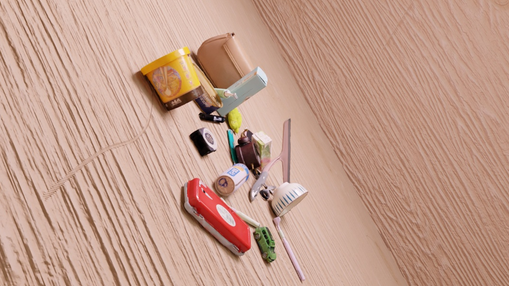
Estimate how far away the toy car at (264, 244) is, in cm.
108.6
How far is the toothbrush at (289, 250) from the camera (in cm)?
123.8
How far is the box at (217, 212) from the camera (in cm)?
92.0
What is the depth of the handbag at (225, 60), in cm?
141.2
